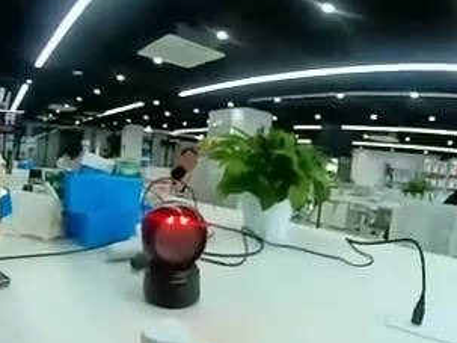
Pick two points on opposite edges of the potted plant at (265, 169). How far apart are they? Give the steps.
Actual size ≈ 26.2 cm
Edges: (234, 133), (299, 207)
Size in the image = √((299 − 234)² + (207 − 133)²) = 98 px
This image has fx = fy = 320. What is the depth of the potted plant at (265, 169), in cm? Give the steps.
Depth = focal length × actual size ÷ size in the image = 320 × 26.2 ÷ 98 = 85.6 cm
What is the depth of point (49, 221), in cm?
57.2
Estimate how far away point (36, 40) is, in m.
3.369
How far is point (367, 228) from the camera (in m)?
4.204
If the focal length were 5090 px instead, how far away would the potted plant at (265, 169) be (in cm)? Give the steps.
Depth = focal length × actual size ÷ size in the image = 5090 × 26.2 ÷ 98 = 1360.8 cm
